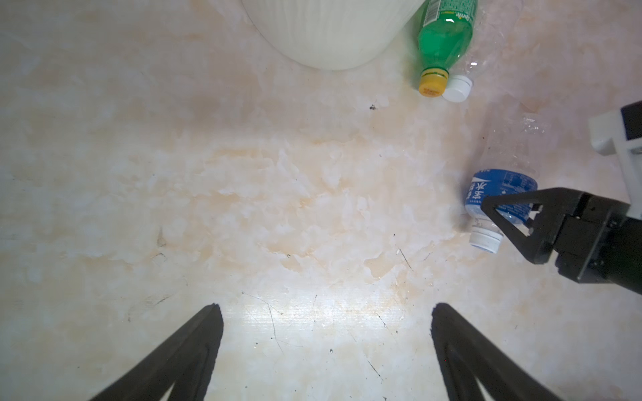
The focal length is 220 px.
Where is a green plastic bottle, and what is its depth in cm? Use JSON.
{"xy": [449, 15], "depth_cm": 25.2}
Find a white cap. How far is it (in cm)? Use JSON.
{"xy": [458, 87], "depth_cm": 28.0}
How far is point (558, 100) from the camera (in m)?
0.343
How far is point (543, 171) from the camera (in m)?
0.336
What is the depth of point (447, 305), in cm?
9.0
